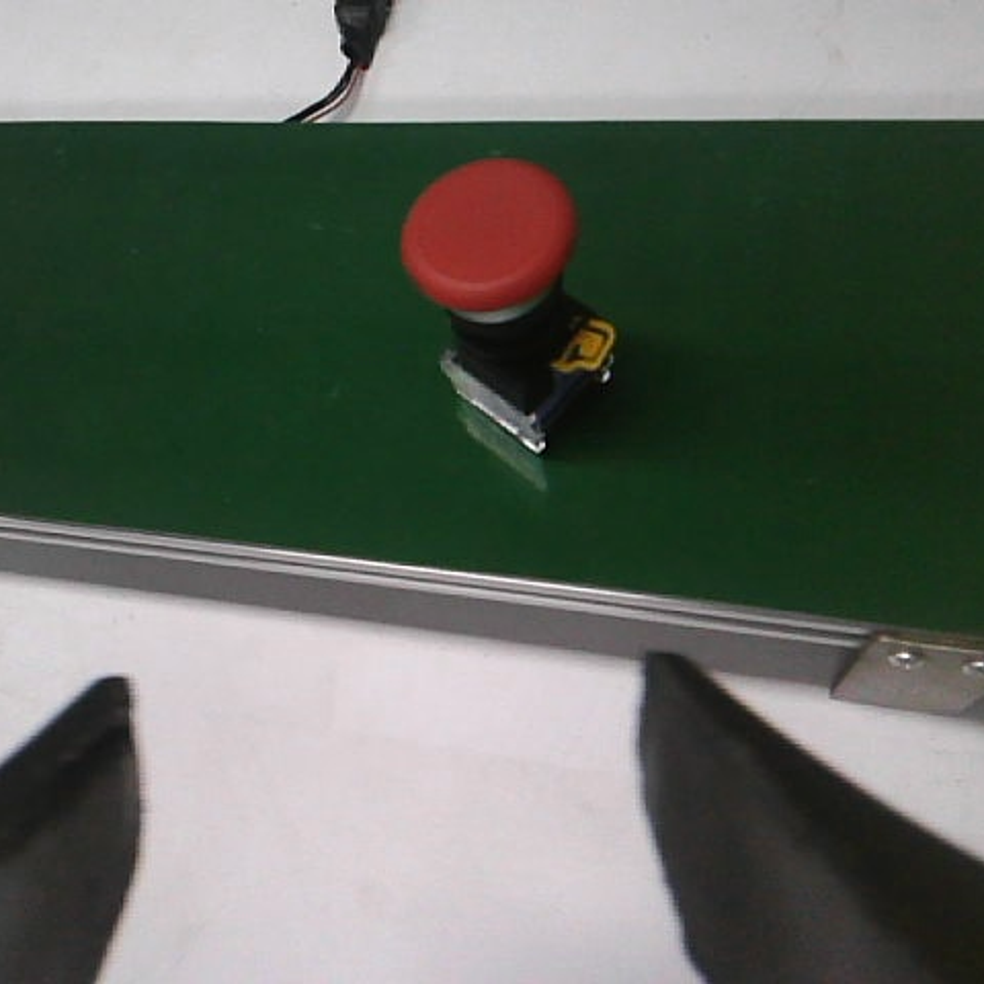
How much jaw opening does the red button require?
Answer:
roughly 3.5 cm
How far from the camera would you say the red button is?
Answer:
roughly 20.3 cm
